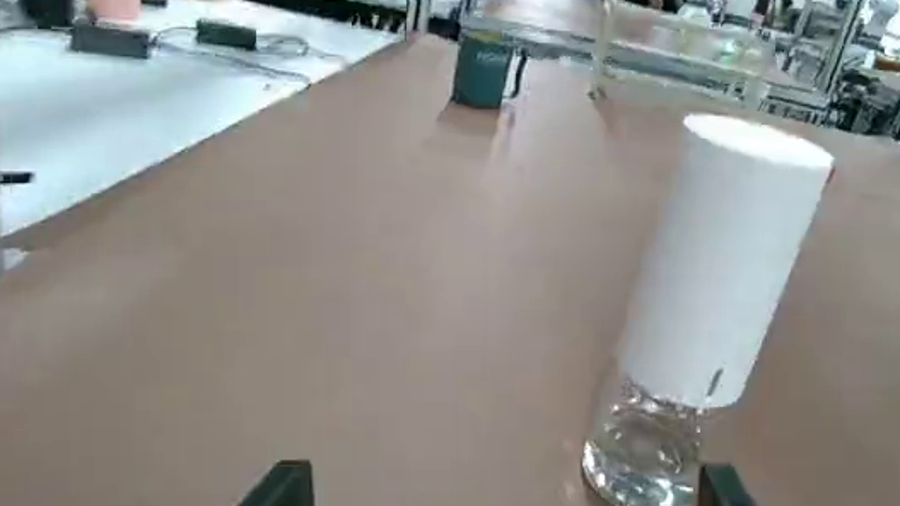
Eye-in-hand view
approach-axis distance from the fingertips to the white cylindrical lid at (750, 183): 3.8 inches.
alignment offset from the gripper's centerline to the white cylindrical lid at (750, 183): 3.2 inches right, then 2.6 inches up.
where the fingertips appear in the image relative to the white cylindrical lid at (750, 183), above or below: Below.
